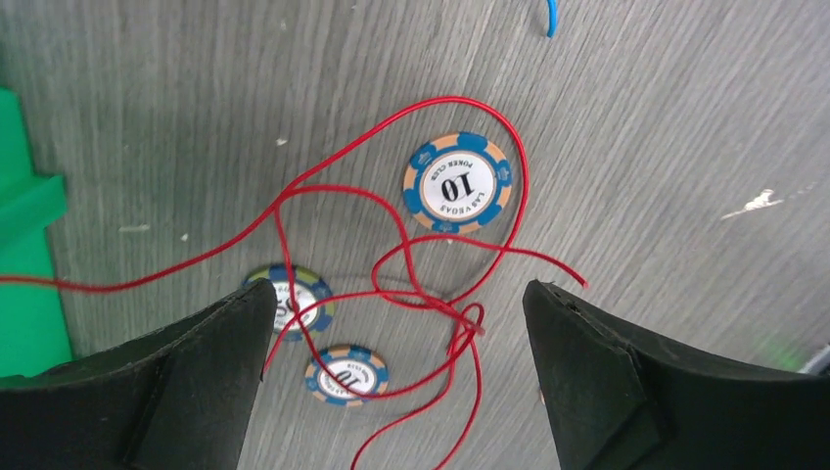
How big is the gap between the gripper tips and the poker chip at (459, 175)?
0.045 metres
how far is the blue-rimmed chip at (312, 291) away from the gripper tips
0.047 metres
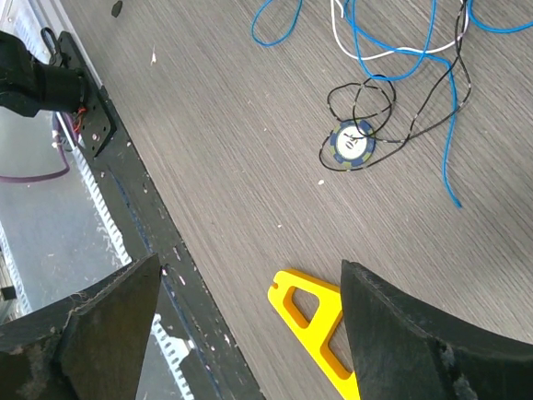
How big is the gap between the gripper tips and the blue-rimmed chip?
0.215 metres
